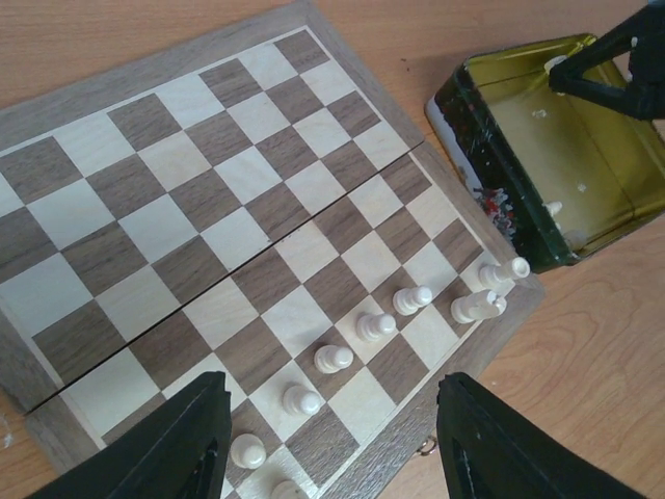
Between the board at column 208, row 156 and pixel column 607, row 24, which is further from where the shot was taken?
A: pixel column 607, row 24 B: the board at column 208, row 156
Answer: A
What's the range from the camera to pixel column 219, row 473?
A: 13 cm B: 9 cm
Answer: B
quick q: pixel column 422, row 68 under 61 cm from the cam?
A: No B: Yes
Answer: B
Give me the depth of pixel column 593, row 171.
A: 5 cm B: 38 cm C: 10 cm D: 19 cm
Answer: B
